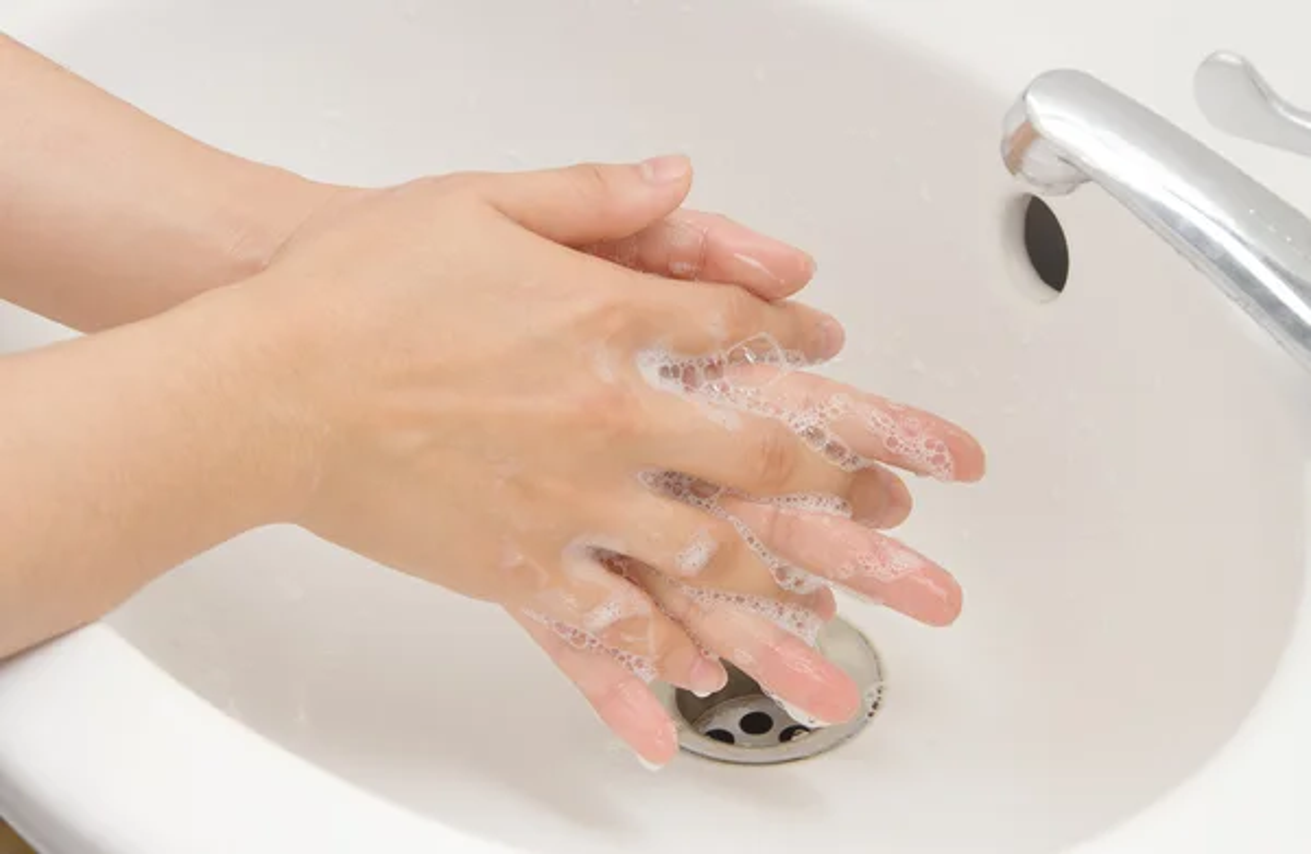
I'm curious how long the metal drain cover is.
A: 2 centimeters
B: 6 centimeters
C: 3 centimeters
B
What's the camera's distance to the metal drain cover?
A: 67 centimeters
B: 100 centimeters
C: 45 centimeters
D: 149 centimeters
A
